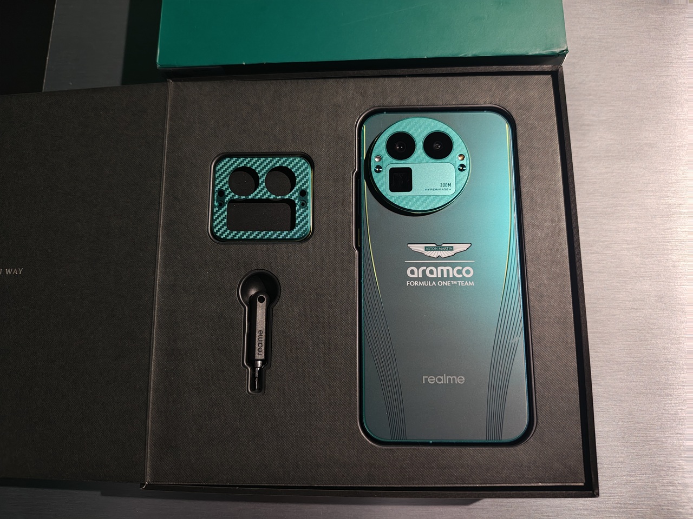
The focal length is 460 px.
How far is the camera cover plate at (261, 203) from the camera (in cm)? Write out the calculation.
Opposite edges: (211, 198), (311, 198)
Physical size ≈ 5.1 cm
Apparent size = 311 - 211 = 100 px
Depth = focal length · physical size / apparent size = 460 · 5.1 / 100 = 23.5 cm
